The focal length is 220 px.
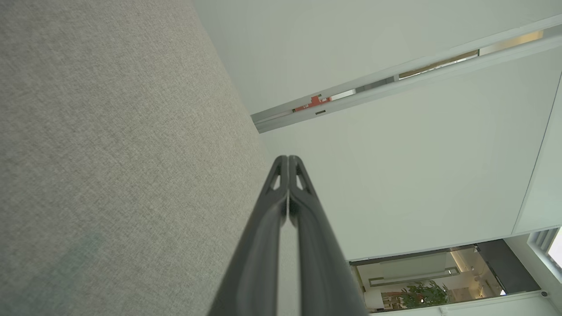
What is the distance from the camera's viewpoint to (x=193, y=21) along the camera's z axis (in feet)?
1.064

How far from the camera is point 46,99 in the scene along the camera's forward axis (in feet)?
0.418

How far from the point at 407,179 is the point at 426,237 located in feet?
1.395

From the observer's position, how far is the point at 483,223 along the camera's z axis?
0.972 meters

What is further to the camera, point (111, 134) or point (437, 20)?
point (437, 20)

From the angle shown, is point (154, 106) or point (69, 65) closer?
point (69, 65)

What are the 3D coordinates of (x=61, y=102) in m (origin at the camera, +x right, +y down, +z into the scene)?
(-0.145, -0.032, 0.135)

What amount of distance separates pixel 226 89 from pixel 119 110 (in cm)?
21.1

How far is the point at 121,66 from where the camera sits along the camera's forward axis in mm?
184

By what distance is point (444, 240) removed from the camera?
1058mm

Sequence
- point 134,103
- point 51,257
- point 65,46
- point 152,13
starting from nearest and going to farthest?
point 51,257
point 65,46
point 134,103
point 152,13

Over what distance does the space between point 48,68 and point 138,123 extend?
0.068 metres

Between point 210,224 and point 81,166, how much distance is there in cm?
13.2

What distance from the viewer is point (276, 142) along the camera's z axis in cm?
82.8

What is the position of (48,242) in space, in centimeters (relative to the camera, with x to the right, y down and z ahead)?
(-13.2, 5.3, 11.4)

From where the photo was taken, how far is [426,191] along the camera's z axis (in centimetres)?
89.7

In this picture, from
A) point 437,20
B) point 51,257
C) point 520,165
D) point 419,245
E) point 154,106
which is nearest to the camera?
point 51,257

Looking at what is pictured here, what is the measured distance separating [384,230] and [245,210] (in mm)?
978

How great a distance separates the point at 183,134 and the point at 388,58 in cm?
65.4

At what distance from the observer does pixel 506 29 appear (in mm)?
568

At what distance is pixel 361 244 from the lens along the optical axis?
1119 mm

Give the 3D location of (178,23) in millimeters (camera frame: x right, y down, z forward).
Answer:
(-137, -171, 282)

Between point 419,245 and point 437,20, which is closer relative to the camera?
point 437,20
